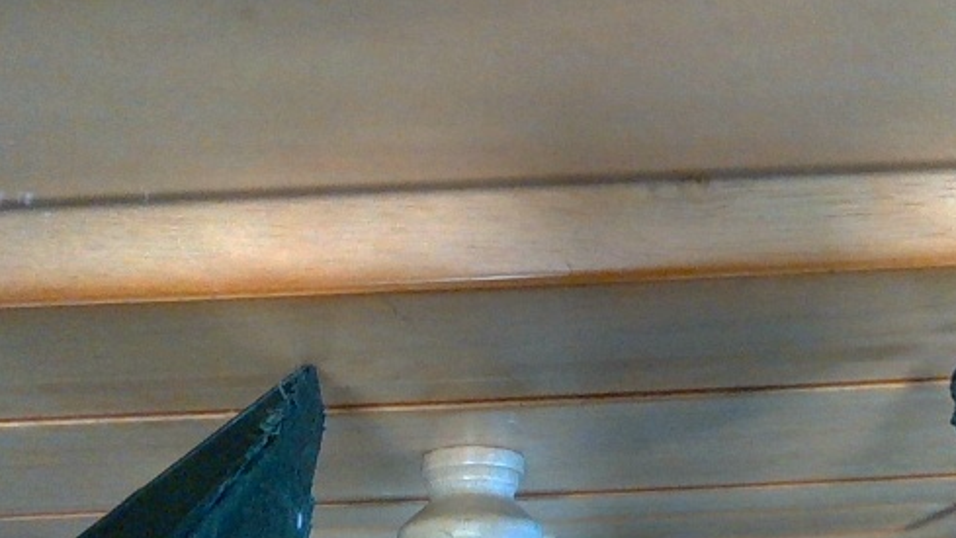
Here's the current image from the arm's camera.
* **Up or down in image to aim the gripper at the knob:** Down.
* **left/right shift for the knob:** 0.022 meters left.
